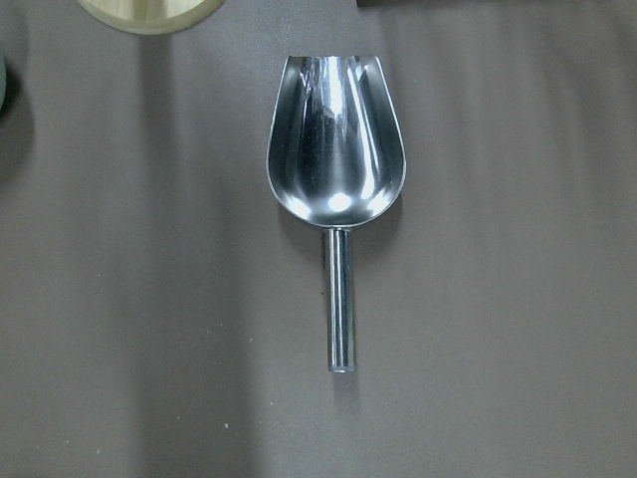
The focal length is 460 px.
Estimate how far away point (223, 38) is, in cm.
36.6
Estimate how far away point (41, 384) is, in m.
0.346
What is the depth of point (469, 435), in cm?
34.5
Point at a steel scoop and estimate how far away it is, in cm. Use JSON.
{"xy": [337, 169], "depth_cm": 33.2}
